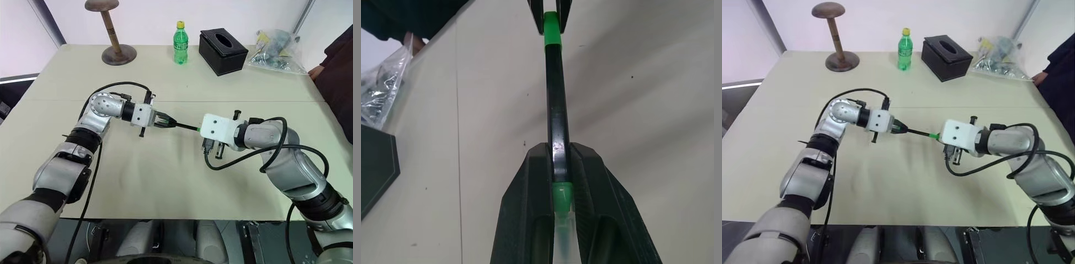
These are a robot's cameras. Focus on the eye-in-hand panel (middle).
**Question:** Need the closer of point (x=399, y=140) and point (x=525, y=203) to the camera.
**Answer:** Point (x=525, y=203)

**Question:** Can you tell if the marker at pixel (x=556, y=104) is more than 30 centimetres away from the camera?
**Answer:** No

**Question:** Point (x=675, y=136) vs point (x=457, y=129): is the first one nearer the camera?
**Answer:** Yes

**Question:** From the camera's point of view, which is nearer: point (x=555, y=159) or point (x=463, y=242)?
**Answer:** Point (x=555, y=159)

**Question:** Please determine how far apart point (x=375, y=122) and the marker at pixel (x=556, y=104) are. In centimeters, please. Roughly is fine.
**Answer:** 48 centimetres

